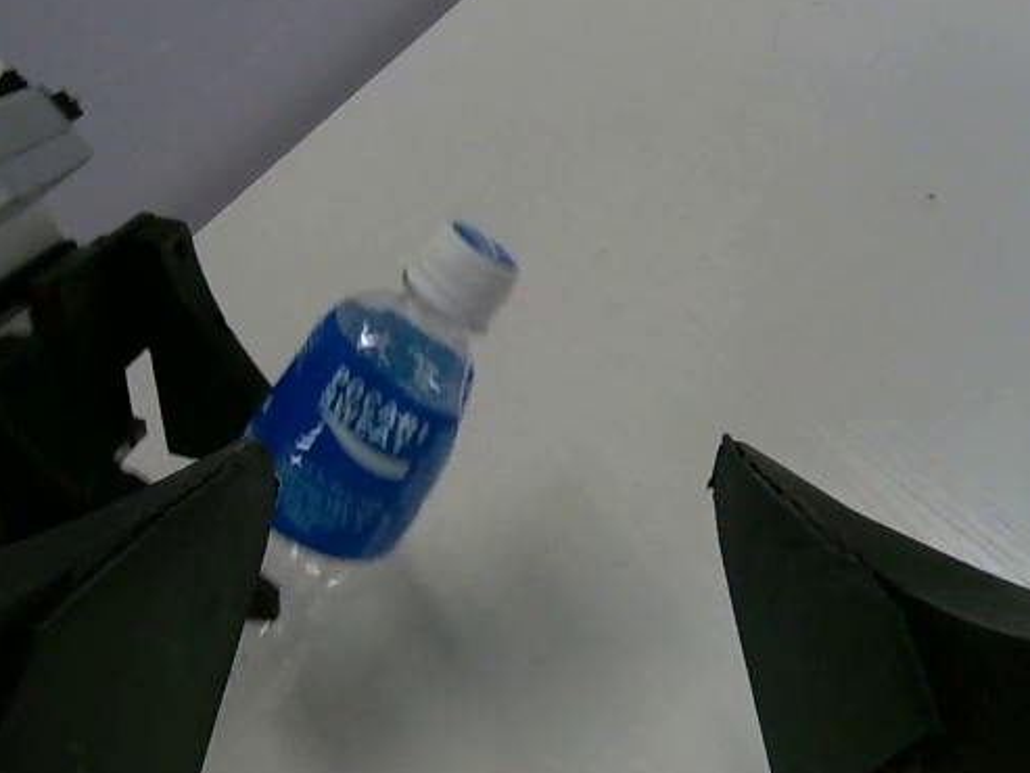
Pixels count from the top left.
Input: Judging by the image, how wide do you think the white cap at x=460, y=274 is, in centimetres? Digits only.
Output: 2.9
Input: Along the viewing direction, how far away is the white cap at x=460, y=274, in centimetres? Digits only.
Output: 25.2
